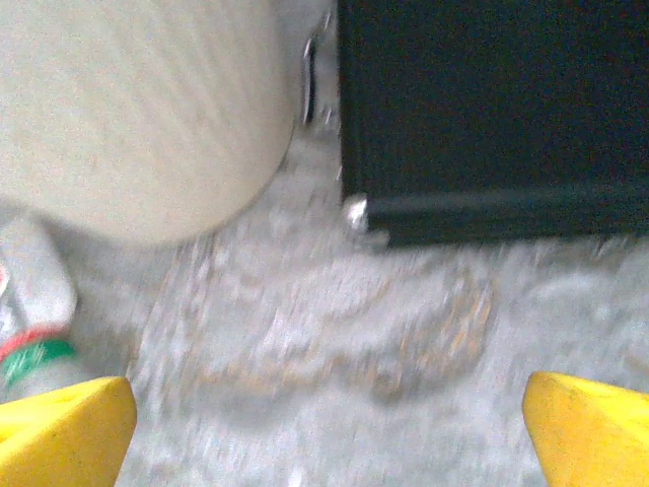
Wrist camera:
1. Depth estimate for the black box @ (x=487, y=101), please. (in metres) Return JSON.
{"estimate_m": 0.236}
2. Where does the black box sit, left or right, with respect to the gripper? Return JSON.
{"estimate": "right"}
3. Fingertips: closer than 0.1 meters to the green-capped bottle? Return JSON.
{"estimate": false}
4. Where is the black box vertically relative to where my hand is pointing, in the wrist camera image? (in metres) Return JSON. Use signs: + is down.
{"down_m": -0.048}
